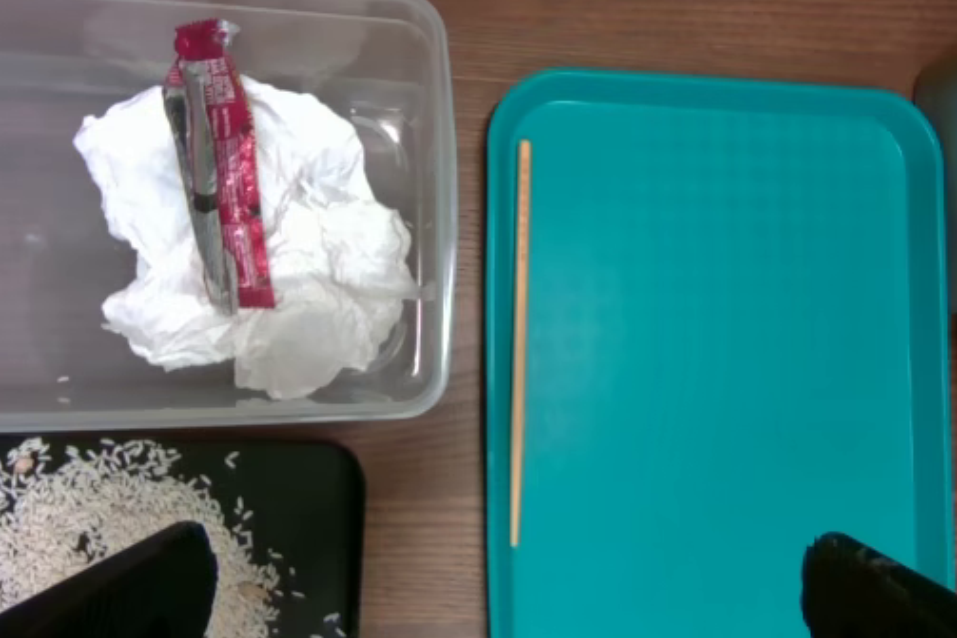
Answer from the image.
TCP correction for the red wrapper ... Left by 12.5 cm and up by 6.2 cm.
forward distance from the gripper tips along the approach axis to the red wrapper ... 20.0 cm.
